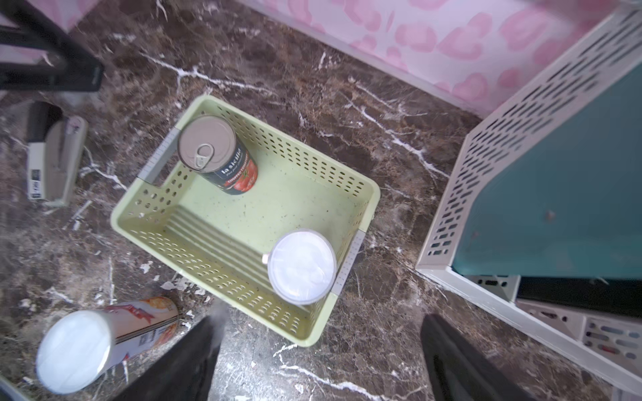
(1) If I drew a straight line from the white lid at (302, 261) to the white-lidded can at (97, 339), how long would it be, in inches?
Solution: 8.4 inches
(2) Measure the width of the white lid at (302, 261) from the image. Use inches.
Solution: 2.6 inches
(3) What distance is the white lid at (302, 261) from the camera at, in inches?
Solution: 8.5 inches
